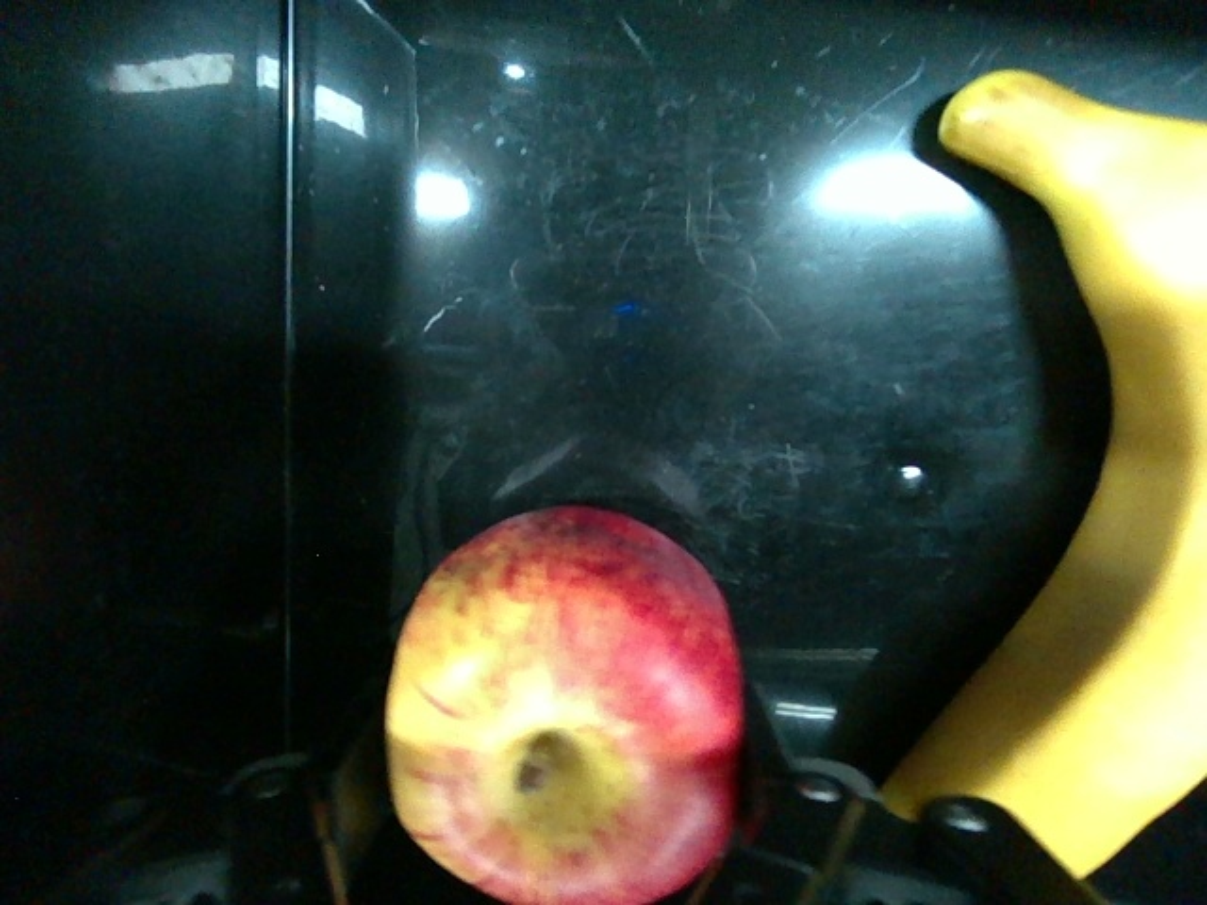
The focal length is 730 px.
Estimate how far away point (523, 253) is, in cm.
16.3
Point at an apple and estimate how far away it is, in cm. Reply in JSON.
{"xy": [562, 702], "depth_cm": 11.4}
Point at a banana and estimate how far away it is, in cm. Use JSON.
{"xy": [1075, 730], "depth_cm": 14.4}
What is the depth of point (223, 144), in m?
0.162
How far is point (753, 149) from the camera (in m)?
0.156
